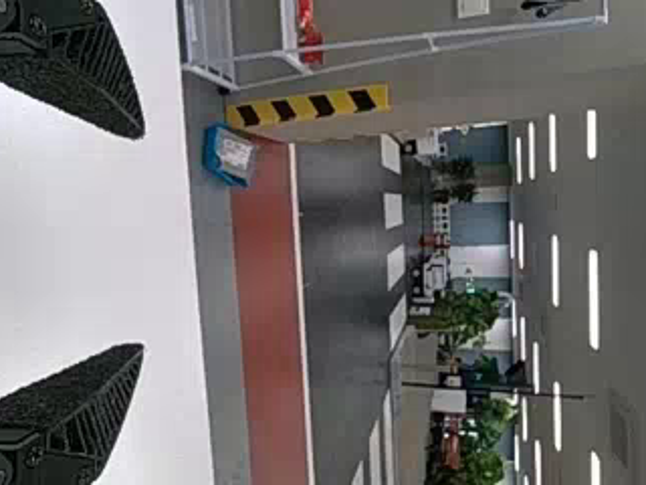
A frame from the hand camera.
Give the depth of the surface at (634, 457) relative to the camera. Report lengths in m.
4.396 meters

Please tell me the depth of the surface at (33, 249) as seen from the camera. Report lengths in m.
0.307 meters

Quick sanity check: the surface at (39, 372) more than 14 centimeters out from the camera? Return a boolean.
true

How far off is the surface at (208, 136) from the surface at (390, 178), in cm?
567.3 centimeters

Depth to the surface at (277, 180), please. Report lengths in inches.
109.2 inches

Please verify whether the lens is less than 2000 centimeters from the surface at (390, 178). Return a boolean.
true

